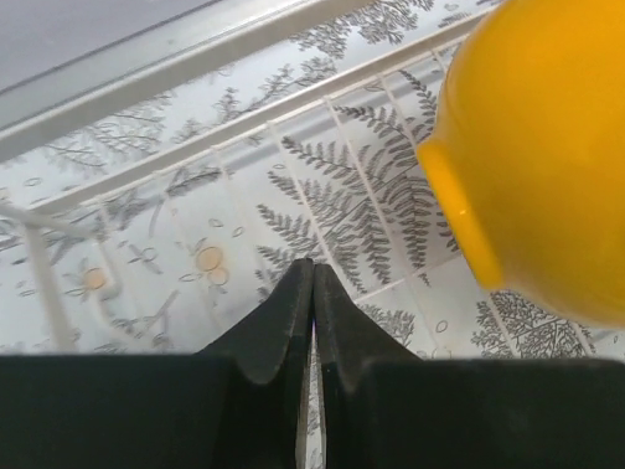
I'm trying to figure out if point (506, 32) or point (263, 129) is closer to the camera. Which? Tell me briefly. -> Point (506, 32).
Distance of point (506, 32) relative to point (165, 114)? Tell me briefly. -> roughly 18.5cm
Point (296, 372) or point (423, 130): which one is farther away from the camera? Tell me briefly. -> That would be point (423, 130).
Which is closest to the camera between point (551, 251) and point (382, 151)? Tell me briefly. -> Point (551, 251) is nearer.
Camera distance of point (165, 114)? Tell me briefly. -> 25.2cm from the camera.
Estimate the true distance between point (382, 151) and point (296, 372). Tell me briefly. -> Roughly 19.2cm.
